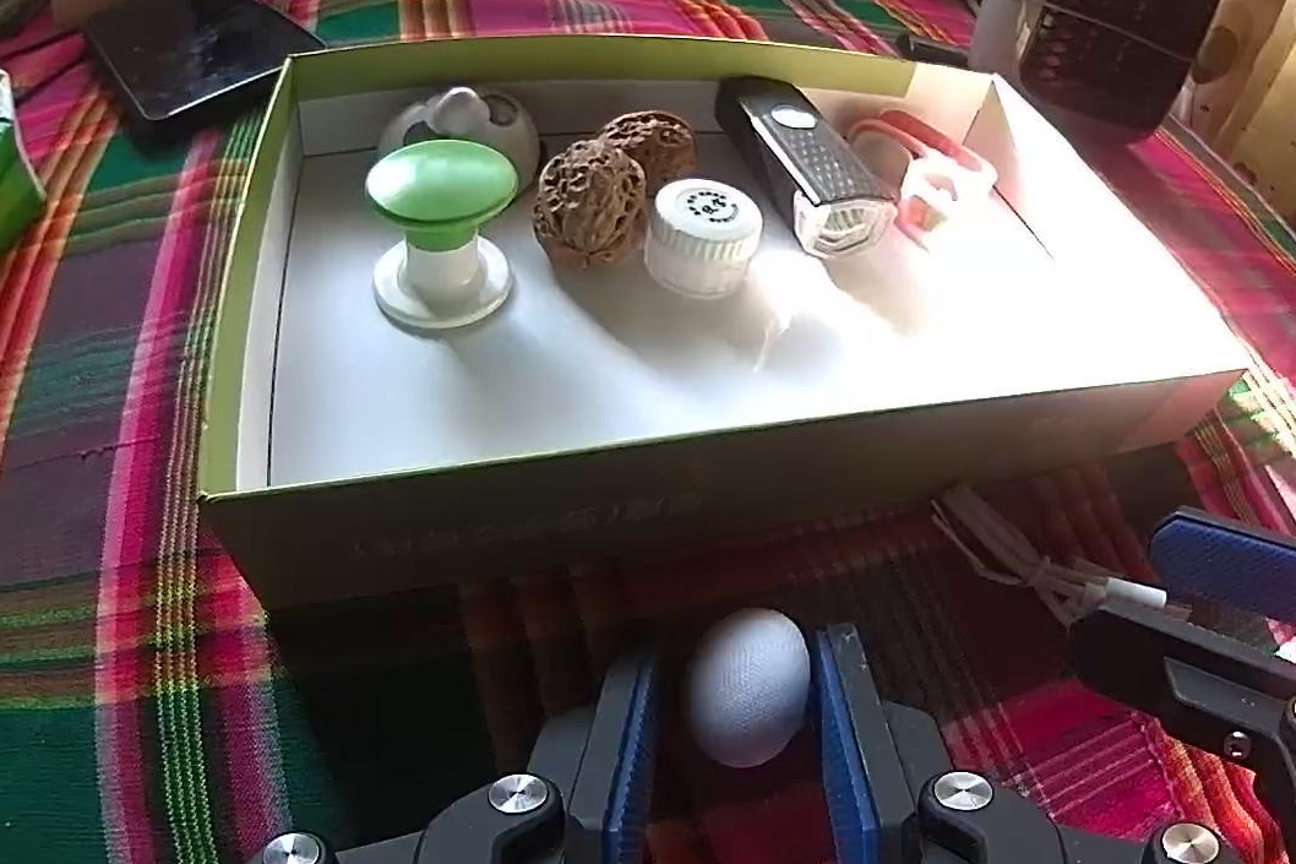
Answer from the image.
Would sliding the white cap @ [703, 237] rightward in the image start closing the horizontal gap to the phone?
no

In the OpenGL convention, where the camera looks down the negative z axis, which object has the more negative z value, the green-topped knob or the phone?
the phone

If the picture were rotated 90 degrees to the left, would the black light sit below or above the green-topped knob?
above

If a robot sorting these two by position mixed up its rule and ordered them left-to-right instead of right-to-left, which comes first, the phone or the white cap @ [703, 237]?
the phone

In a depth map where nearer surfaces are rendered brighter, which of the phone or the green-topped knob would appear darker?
the phone

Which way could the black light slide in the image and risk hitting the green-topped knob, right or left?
left

